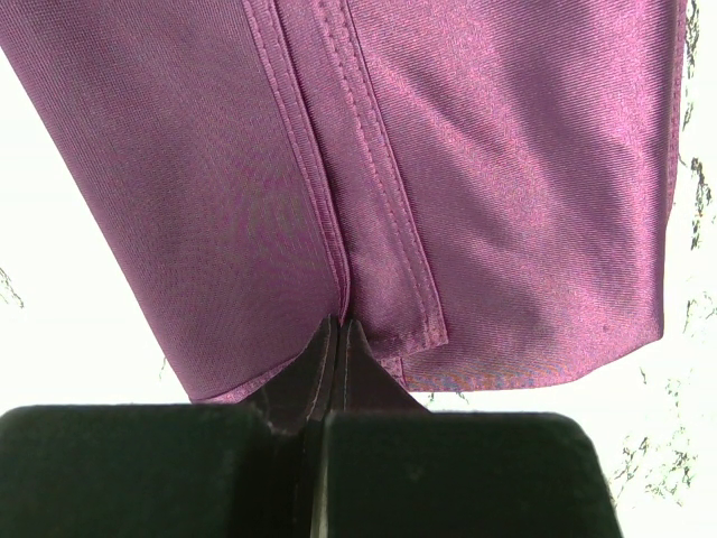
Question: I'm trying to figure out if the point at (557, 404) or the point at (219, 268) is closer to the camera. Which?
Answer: point at (219, 268)

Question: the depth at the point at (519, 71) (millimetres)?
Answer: 112

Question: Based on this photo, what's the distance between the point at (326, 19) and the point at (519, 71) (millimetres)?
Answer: 51

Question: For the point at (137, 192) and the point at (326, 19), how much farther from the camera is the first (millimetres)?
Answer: 21

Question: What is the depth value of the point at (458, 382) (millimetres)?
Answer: 151

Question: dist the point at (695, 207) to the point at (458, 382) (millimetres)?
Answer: 92

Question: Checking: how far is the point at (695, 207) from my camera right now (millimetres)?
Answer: 134

